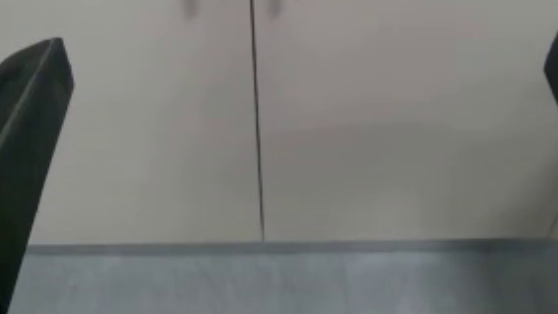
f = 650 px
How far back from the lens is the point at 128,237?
91.6 centimeters

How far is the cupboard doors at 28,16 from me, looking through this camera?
61.7 centimeters

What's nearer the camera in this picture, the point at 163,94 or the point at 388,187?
the point at 163,94

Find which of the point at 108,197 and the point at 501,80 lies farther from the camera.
the point at 108,197

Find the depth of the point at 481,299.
99.1 centimeters

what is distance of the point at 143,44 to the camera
65.1 centimeters

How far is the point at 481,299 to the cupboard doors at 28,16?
75.5 centimeters

